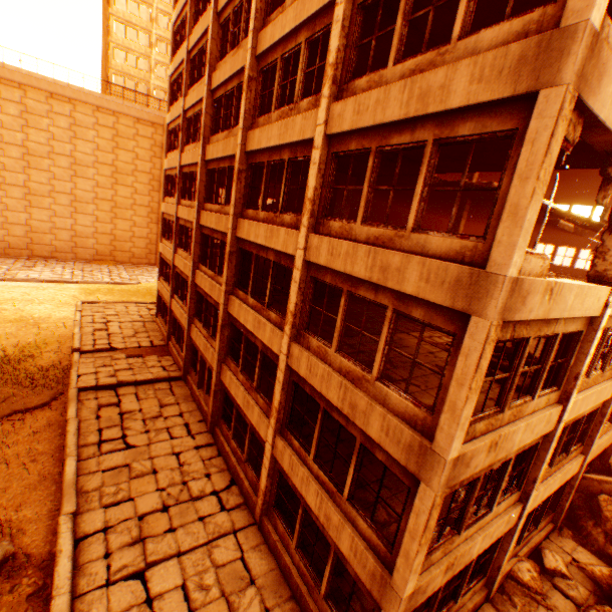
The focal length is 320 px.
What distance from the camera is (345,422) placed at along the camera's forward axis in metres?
7.30

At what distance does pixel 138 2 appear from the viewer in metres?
42.0

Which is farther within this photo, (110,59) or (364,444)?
(110,59)

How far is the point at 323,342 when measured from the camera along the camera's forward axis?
807 centimetres

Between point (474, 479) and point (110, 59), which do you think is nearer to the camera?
point (474, 479)

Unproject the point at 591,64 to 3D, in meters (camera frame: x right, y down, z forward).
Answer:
(3.55, -3.00, 3.96)

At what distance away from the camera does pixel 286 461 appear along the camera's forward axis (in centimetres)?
921

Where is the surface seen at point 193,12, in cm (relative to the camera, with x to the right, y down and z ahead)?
(-619, -1612, 1769)

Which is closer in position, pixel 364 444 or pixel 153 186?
pixel 364 444

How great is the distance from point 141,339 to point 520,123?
23.8 meters

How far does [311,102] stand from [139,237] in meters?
39.8

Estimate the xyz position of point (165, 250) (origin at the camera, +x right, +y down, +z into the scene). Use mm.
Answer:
(-10224, -4035, 23403)

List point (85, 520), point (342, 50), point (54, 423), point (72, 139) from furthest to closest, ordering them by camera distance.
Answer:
point (72, 139) → point (54, 423) → point (85, 520) → point (342, 50)

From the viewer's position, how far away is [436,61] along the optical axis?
5397 millimetres

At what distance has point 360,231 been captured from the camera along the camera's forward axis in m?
6.90

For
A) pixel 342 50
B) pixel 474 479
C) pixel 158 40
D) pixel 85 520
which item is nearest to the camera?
pixel 474 479

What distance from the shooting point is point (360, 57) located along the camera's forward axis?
1025 centimetres

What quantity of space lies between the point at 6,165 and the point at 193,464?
129ft

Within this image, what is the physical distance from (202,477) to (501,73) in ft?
45.5

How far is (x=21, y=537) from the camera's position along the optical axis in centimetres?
919

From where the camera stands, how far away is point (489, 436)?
19.5 ft

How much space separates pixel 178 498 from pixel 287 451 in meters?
4.88

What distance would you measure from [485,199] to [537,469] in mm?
11198
